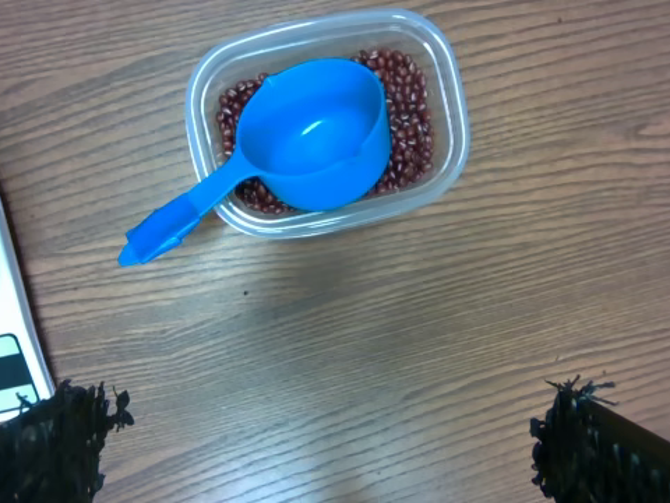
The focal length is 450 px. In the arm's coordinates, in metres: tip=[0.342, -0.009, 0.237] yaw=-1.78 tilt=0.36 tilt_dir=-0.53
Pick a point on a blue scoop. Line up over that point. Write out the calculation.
Blue scoop: at (313, 125)
Going straight down, the gripper lands at: (293, 266)
Gap right in the image ≈ 0.013 m
Gap up in the image ≈ 0.098 m
Image right, in the arm's axes = (cos(yaw), sin(yaw)) = (cos(-1.78), sin(-1.78)) = (-0.208, -0.978)
Image up, in the arm's axes = (-sin(yaw), cos(yaw)) = (0.978, -0.208)
Move = gap right × image right + gap up × image up = 0.013 × (-0.208, -0.978) + 0.098 × (0.978, -0.208) = (0.093, -0.033) m
New position = tip + move = (0.342, -0.009) + (0.093, -0.033) = (0.435, -0.042) m
Length of the move = √(0.093² + (-0.033)²) = 0.099 m
Lined up before the move (within 0.02 m)? 0.099 ≥ 0.02, so no
